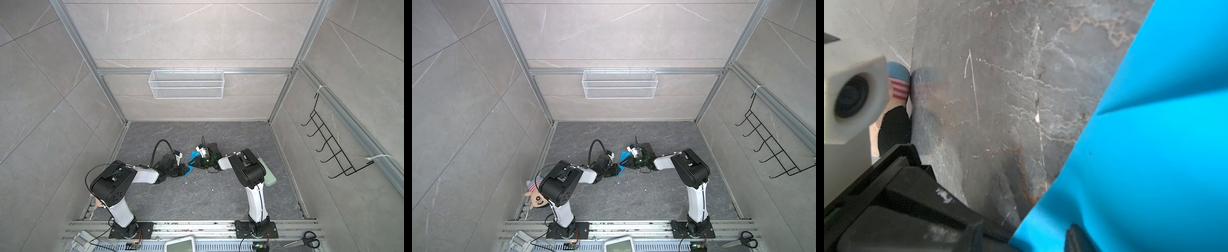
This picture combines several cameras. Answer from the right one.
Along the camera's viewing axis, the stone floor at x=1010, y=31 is 14.7 cm out.
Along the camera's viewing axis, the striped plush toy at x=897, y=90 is 46.3 cm out.
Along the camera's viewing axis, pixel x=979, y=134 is 18.7 cm out.
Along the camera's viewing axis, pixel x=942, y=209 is 12.9 cm out.
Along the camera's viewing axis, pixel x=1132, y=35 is 7.9 cm out.
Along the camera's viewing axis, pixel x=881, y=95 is 10.3 cm out.
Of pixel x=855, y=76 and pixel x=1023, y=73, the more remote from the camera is pixel x=1023, y=73.
